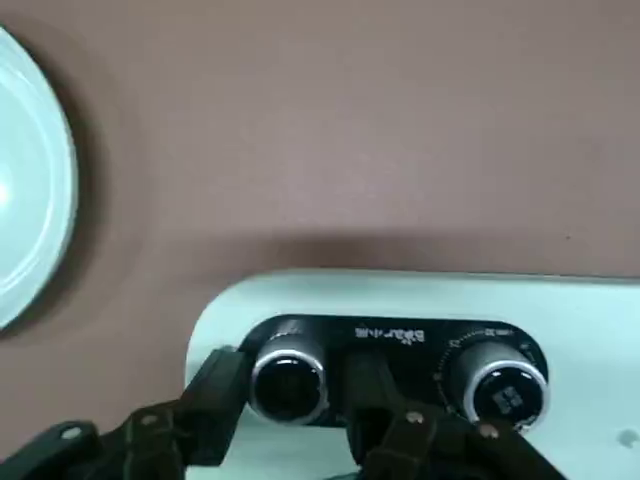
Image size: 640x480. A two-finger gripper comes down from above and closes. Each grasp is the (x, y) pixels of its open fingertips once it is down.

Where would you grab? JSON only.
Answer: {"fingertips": [[491, 434], [494, 315]]}

